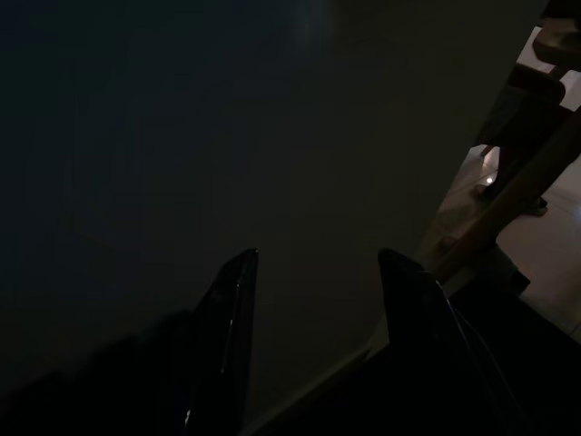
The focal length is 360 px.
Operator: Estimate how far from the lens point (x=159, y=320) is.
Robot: 31.7 cm
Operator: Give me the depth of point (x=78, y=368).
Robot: 29.2 cm
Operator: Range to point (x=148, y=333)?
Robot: 31.9 cm
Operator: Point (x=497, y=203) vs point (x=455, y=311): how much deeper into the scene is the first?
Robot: 72.8 cm
